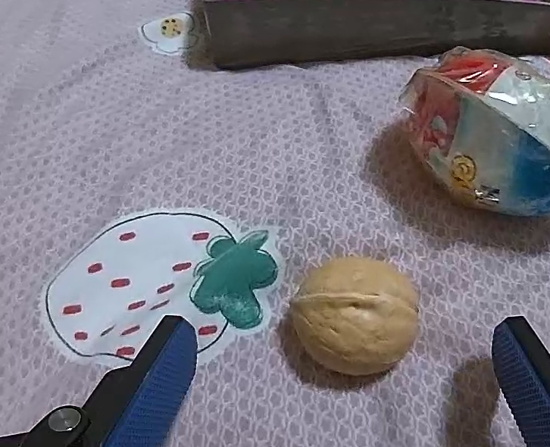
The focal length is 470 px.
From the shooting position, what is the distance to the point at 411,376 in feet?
0.408

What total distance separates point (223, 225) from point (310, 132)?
54 millimetres

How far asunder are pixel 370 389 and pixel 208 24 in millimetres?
169

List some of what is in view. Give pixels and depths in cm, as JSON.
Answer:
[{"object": "grey box", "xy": [432, 35], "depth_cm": 20.8}, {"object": "walnut", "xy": [354, 325], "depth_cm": 11.7}]

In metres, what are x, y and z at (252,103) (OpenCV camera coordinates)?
(-0.010, -0.050, 0.194)

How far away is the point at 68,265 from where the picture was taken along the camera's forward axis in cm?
14.8

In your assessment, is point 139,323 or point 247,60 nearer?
point 139,323

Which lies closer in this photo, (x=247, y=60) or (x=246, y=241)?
(x=246, y=241)

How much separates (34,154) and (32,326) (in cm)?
7.7

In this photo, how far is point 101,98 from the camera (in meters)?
0.196

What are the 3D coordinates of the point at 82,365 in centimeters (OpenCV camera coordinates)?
(-5.9, 4.2, 12.9)

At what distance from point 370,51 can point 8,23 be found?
222 millimetres

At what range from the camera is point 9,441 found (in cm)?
7.5

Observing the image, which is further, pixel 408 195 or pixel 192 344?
pixel 408 195

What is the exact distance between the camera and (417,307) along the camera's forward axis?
0.125 meters

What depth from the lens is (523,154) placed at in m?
0.121

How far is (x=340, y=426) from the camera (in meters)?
0.119

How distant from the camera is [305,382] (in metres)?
0.126
